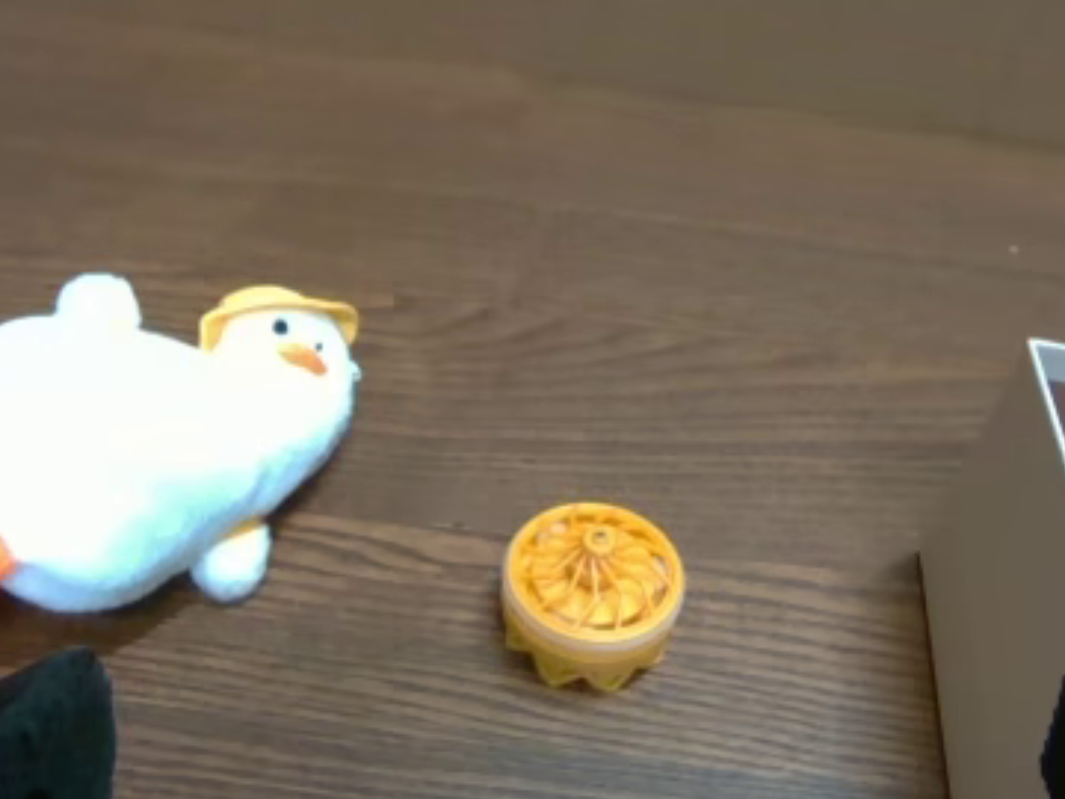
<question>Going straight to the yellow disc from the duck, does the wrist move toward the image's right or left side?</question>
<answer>right</answer>
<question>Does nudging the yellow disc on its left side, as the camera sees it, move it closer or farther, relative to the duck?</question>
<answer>farther</answer>
